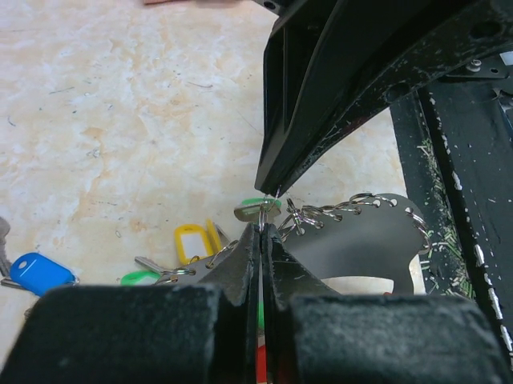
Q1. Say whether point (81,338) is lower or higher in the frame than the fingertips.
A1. lower

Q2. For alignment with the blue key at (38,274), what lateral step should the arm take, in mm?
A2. 153 millimetres left

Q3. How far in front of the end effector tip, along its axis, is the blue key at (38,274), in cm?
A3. 1.0 centimetres

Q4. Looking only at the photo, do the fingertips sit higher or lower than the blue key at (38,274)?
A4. higher

